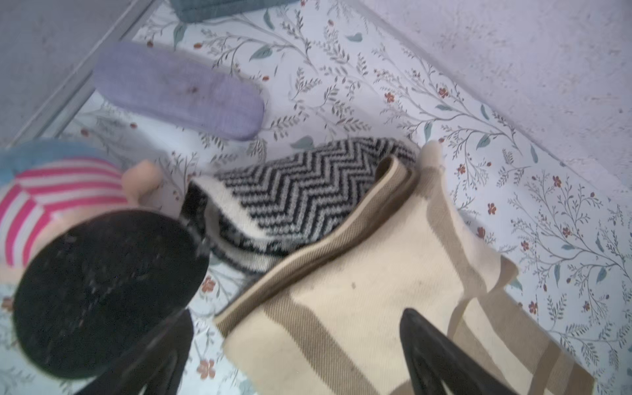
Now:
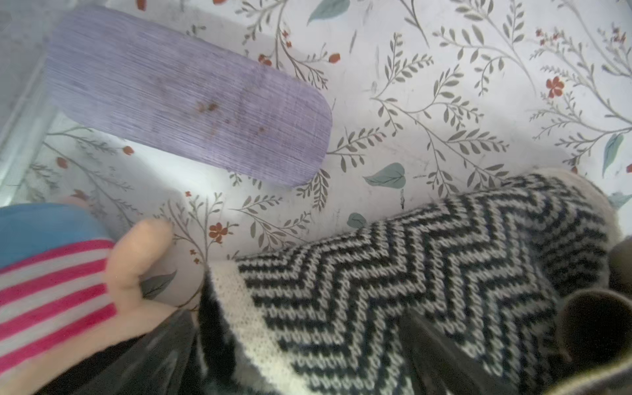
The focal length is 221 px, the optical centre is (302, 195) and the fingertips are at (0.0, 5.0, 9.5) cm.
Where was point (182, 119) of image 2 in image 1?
[177, 96]
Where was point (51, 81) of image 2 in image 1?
[99, 75]
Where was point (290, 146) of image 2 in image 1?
[239, 113]
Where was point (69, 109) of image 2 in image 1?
[107, 90]
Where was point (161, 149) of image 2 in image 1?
[161, 115]
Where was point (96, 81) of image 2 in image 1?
[127, 75]
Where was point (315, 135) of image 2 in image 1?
[253, 109]
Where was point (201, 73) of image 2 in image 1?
[189, 74]
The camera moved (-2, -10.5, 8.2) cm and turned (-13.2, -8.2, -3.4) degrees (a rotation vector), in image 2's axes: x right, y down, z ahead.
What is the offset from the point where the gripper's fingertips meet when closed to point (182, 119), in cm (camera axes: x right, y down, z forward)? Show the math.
Same point in image 1: (177, 96)
Lens distortion: small, but non-square pixels can throw off triangulation
Depth ≈ 11.7 cm
Right of the camera ≈ -6.3 cm
Down from the camera ≈ -3.8 cm
From the fingertips = (right, down, depth) - fingertips = (-6.3, -3.8, 11.7) - (0.0, 5.0, 9.5) = (-6.3, -8.8, 2.2) cm
Would closing now pinch that exact spot? no
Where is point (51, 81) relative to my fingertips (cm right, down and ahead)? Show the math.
Same point in image 1: (99, 75)
Lens distortion: small
With the camera's turn undone = (99, 75) rotated by (13.2, 8.2, 3.4) degrees = (133, 7)
Parallax in x = 133 - 51 = 82 px
Pixels from centre = 133 - 302 = -169 px
Depth = (focal length × move right - pixels from centre × move ahead) / parallax = (221 × (-2) - (-169) × 8.2) / 82 = (-442 - (-1385.8)) / 82 = 943.8 / 82 = 11.5 cm
Right of the camera ≈ -13.1 cm
Down from the camera ≈ -5.7 cm
From the fingertips = (right, down, depth) - fingertips = (-13.1, -5.7, 11.5) - (0.0, 5.0, 9.5) = (-13.1, -10.7, 2.0) cm
Would closing now pinch that exact spot? no
